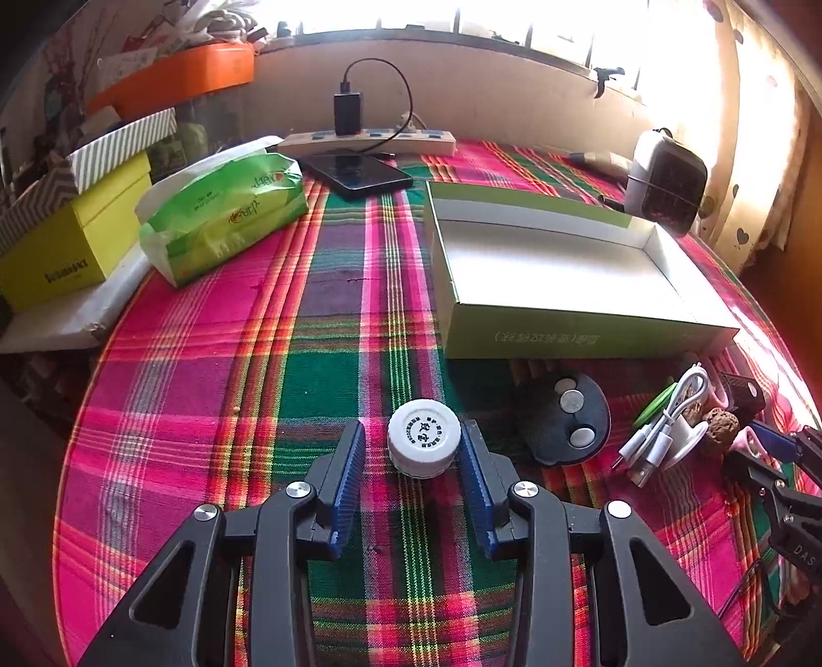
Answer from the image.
### How wide does the white bottle cap measure, in metres?
0.026 m

### Where along the depth axis is the plaid cloth, counting from the camera, in metres?
0.166 m

### Say the depth of the white bottle cap. (Unit: metres)
0.110 m

